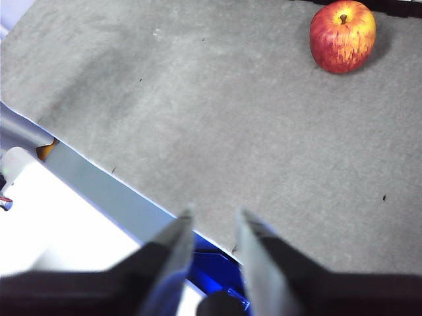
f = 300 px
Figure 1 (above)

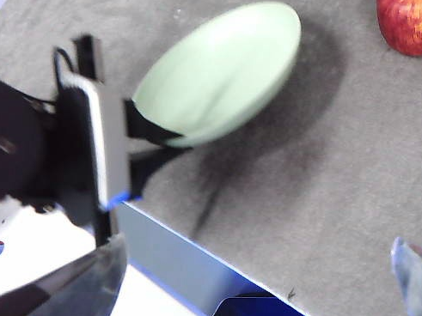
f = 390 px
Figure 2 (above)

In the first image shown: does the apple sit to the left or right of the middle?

Right.

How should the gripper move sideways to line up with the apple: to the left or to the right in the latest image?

Right.

